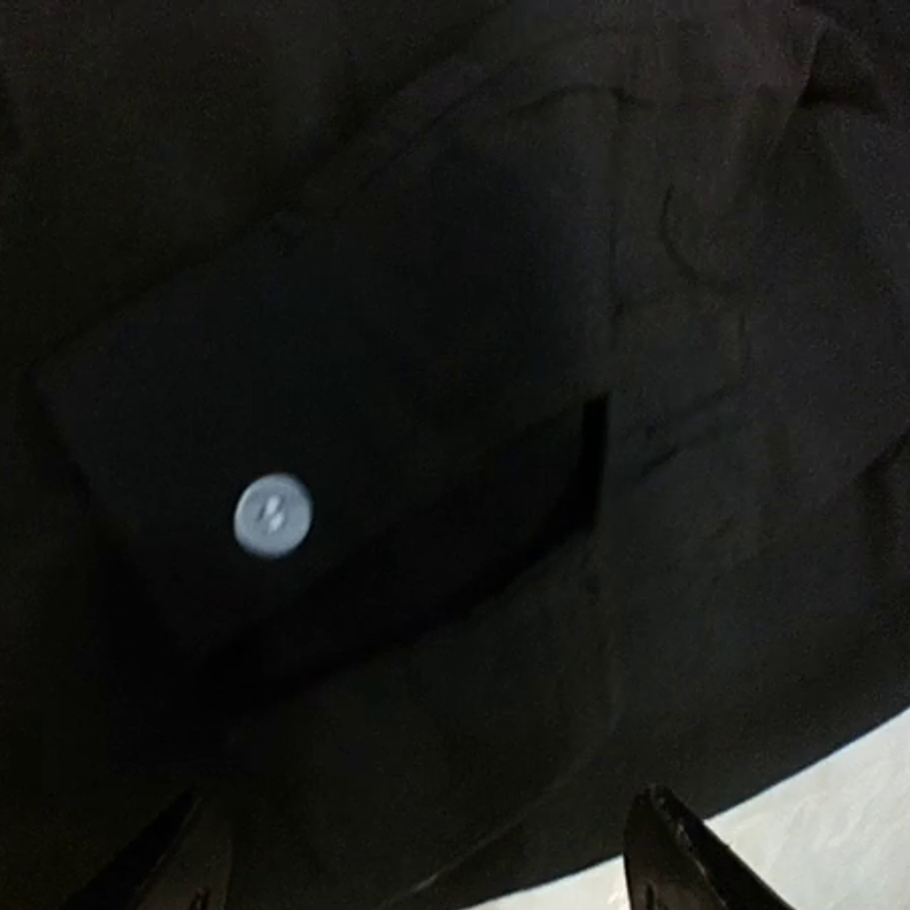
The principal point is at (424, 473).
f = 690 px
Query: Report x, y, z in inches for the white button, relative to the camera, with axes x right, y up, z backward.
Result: -1.0, -0.2, -4.6
